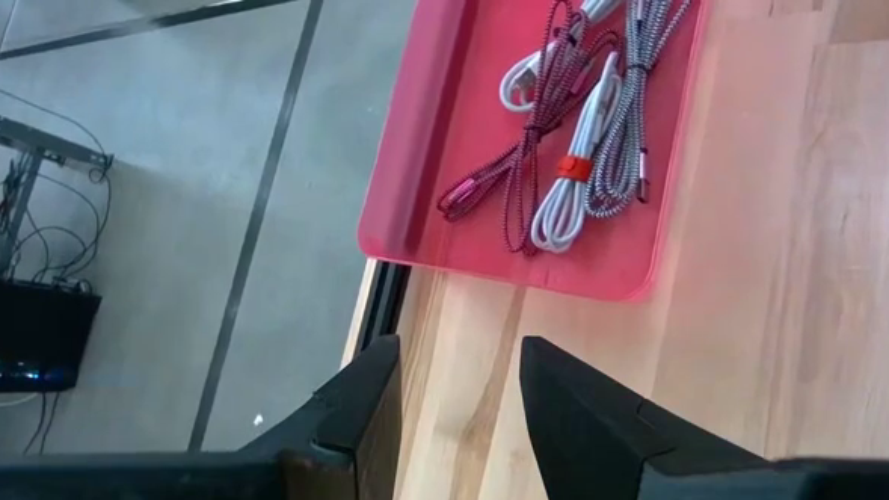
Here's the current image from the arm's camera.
how far till the fingertips are even with the pink tray @ (450,127)
A. 24.7 inches
B. 11.8 inches
C. 5.6 inches

B

